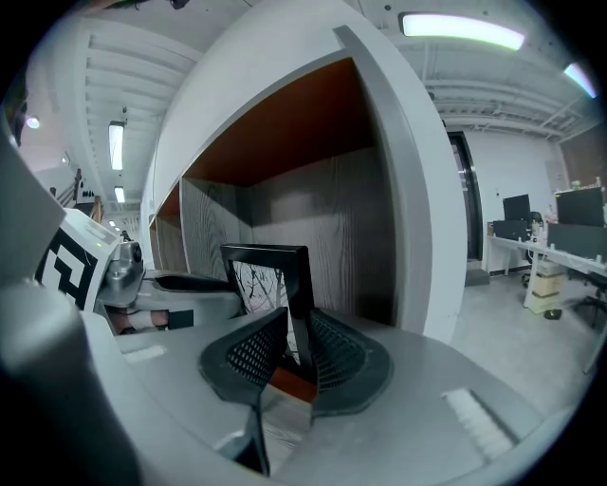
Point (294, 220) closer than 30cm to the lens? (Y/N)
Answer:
Y
